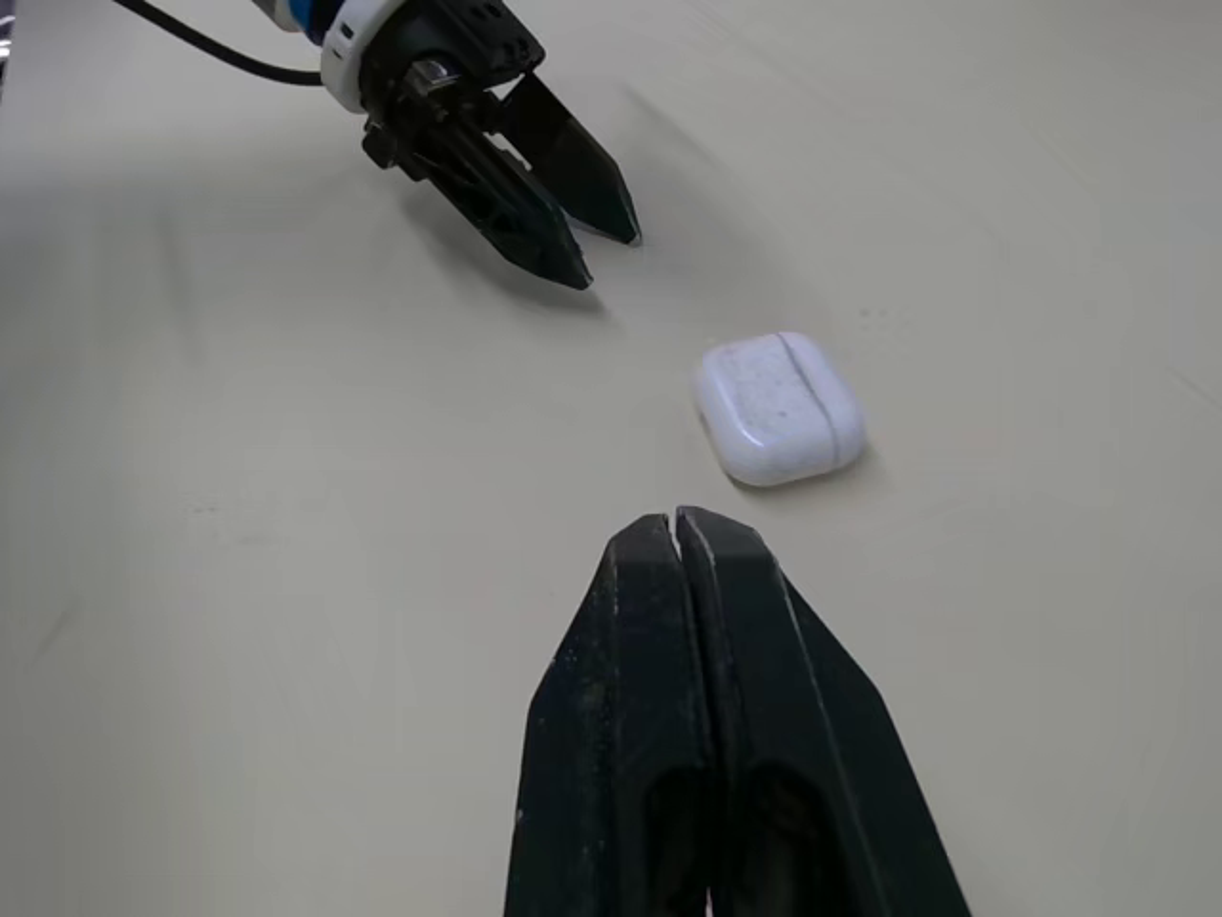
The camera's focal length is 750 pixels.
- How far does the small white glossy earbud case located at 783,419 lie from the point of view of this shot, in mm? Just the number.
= 219
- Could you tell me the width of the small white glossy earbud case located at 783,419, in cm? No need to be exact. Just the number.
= 4
